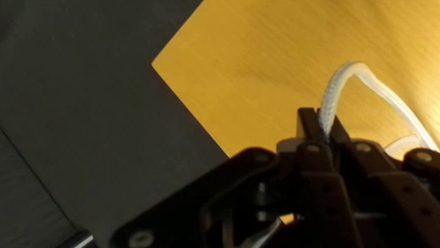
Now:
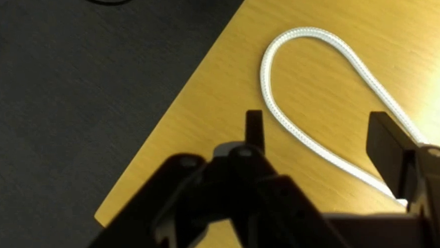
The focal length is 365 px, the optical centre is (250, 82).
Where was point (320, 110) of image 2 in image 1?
[329, 7]
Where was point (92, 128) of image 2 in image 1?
[152, 1]
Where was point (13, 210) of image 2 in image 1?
[84, 61]
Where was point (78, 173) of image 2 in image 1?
[138, 39]
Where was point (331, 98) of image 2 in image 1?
out of view
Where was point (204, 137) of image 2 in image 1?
[235, 16]
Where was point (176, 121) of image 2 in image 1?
out of view
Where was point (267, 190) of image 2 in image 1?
on the gripper
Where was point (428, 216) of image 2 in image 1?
on the gripper
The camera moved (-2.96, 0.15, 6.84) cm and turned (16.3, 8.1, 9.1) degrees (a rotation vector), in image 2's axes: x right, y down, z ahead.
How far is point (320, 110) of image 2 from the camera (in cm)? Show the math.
In image 1: (329, 7)
Lens distortion: small
With the camera's turn undone = (329, 7) rotated by (-16.3, -8.1, -9.1) degrees = (271, 105)
Shift in x = 271 - 320 = -49 px
Pixels from centre = 271 - 250 = 21 px
Depth = (focal length · move right - pixels from centre · move ahead) / shift = (365 · (-2.96) - 21 · 6.84) / (-49) = (-1080.4 - 143.64) / (-49) = -1224.04 / (-49) = 25.0 cm
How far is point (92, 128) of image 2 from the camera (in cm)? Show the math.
In image 1: (152, 1)
Lens distortion: small
With the camera's turn undone = (152, 1) rotated by (-16.3, -8.1, -9.1) degrees = (92, 126)
Shift in y = 126 - 128 = -2 px, too small to triangulate
Depth by eye ≈ 123.1 cm
